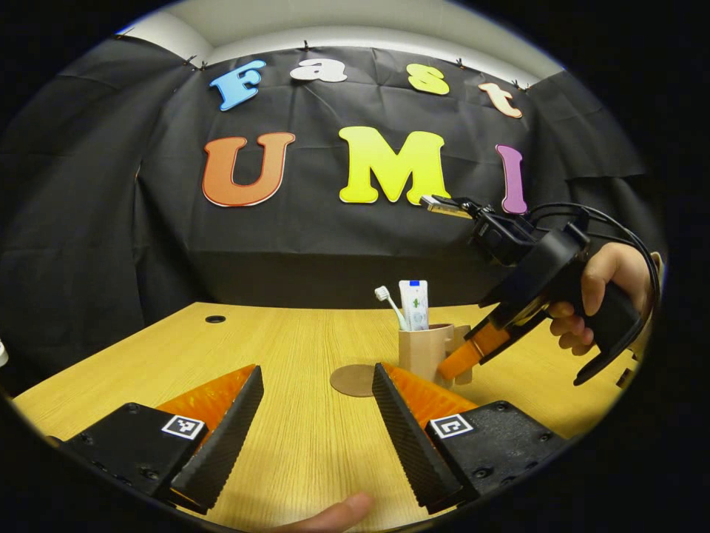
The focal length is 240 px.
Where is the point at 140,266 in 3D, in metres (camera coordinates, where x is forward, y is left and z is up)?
(0.483, 0.621, 0.003)

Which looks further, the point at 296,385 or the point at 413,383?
the point at 296,385

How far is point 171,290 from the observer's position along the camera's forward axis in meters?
0.540

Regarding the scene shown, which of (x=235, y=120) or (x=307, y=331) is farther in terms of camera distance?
(x=235, y=120)

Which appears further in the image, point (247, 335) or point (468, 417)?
point (247, 335)

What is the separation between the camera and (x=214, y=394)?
8.9 cm

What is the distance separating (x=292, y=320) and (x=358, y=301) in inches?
8.16

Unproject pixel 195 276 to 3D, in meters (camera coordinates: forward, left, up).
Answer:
(0.568, 0.455, -0.031)

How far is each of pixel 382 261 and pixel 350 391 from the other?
443mm

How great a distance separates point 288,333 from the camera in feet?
1.507

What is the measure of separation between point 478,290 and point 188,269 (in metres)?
0.918

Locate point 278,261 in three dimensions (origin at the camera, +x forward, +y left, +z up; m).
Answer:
(0.606, 0.203, 0.015)

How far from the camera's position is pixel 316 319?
565mm

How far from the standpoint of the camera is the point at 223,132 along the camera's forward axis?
55.9cm

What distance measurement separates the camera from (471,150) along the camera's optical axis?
2.205 feet

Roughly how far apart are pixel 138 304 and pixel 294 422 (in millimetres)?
633

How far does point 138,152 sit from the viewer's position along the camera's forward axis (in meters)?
0.413

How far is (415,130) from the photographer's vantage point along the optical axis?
64.8 cm

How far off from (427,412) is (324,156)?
709mm

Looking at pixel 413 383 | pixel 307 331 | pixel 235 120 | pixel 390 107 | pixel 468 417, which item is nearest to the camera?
pixel 468 417

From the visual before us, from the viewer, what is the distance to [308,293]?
2.097 feet

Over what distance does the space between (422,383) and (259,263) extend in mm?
569

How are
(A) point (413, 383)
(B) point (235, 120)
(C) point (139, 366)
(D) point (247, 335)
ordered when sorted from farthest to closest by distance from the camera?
1. (B) point (235, 120)
2. (D) point (247, 335)
3. (C) point (139, 366)
4. (A) point (413, 383)
